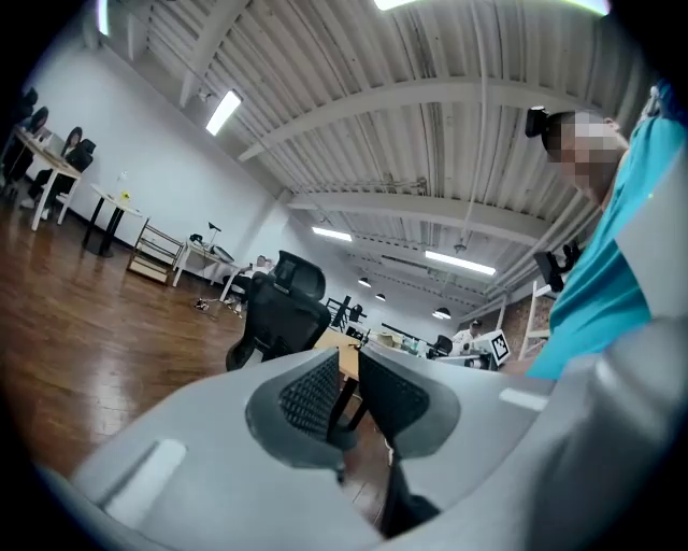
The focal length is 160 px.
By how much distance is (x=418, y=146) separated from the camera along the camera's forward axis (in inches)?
75.23

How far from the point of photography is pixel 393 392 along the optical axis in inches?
2.67

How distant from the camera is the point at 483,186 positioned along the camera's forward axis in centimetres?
192.8

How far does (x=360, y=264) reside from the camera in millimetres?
5093

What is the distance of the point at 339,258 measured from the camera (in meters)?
4.946

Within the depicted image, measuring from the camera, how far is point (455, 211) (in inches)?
92.83
